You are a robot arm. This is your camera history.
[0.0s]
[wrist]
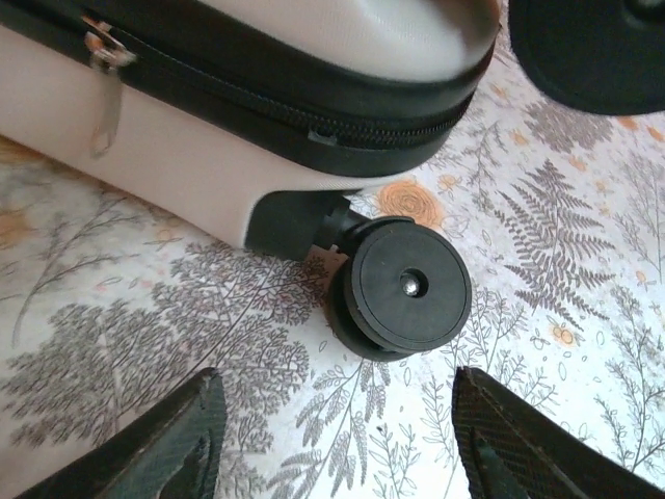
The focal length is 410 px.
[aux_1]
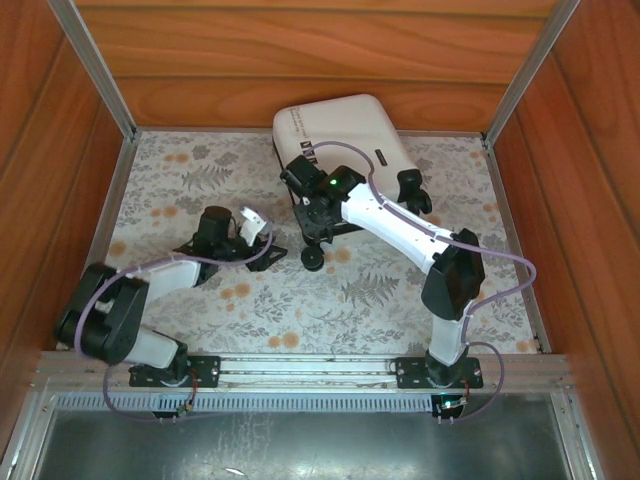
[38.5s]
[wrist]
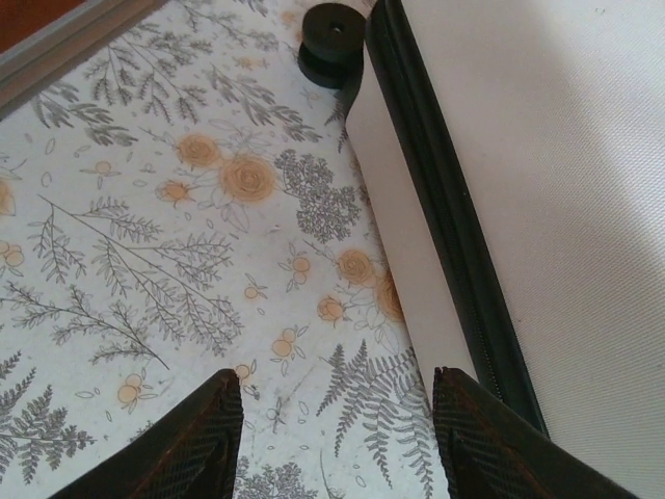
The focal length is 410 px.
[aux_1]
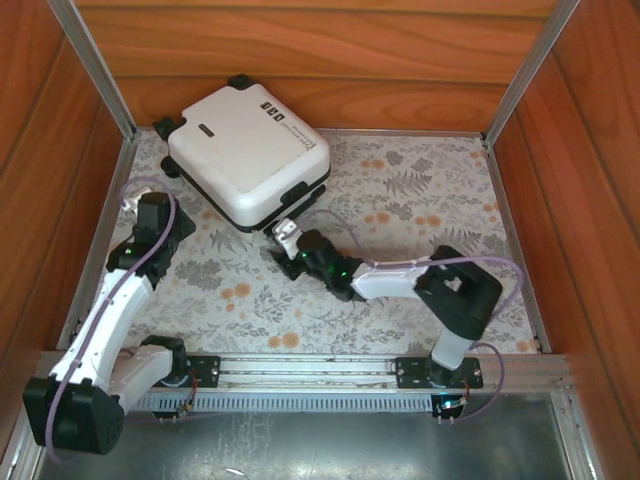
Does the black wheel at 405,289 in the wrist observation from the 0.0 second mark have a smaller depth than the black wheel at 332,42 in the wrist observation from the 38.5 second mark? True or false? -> True.
